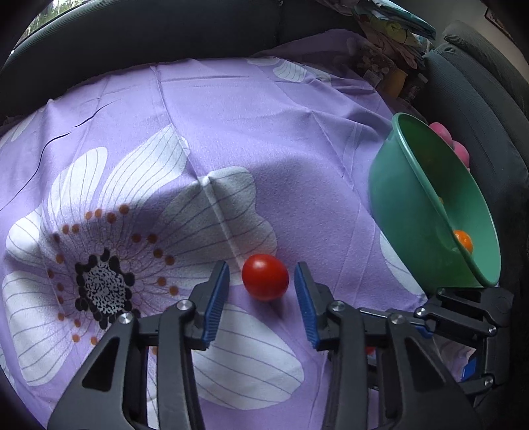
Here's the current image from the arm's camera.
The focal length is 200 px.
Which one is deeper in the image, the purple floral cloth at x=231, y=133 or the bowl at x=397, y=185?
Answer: the purple floral cloth
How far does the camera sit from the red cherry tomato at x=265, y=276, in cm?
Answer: 10.6 centimeters
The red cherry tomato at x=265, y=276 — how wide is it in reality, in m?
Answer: 0.027 meters
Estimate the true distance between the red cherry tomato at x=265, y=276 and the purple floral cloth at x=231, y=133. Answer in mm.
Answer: 125 millimeters
